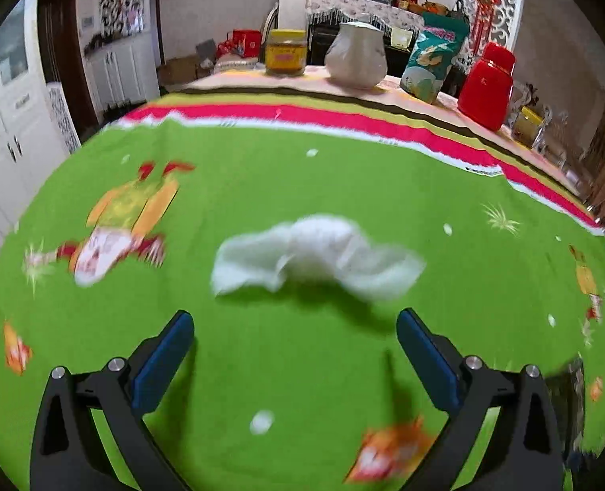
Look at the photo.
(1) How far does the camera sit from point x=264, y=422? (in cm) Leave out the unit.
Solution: 9.7
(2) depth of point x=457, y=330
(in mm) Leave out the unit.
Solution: 134
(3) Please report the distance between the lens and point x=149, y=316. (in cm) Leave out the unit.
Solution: 12.2
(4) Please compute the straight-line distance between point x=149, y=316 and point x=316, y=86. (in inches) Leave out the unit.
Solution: 17.5
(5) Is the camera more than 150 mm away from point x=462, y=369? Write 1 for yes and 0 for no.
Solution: 0
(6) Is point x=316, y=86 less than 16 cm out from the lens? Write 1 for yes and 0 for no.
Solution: 0
